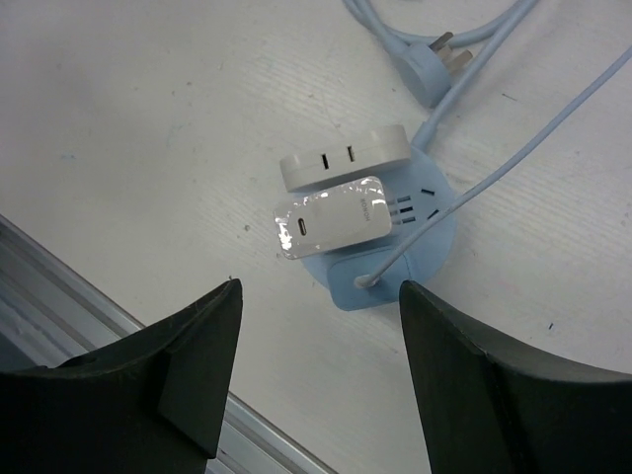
**Project the fingertip-to-glossy white plug vector onto the approach axis: how long is it? A rough figure will do. Answer in a sentence.**
Along where the gripper points, the separation between its tips and the glossy white plug is 4 centimetres.

**what is distance of the flat white adapter to the camera
A rough figure will do. Answer in a sentence.**
From the viewpoint of this photo, the flat white adapter is 18 centimetres away.

**Compared with the jaws, is the metal table rail on the left or the right? Answer in a sentence.**
In this image, the metal table rail sits on the gripper's left.

**Is my end effector aligned on the glossy white plug inside 1.9 centimetres? Write 1 for yes and 0 for no.**
1

**The blue socket: nearer than 20 centimetres to the end effector's fingertips? Write 1 for yes and 0 for no.**
1

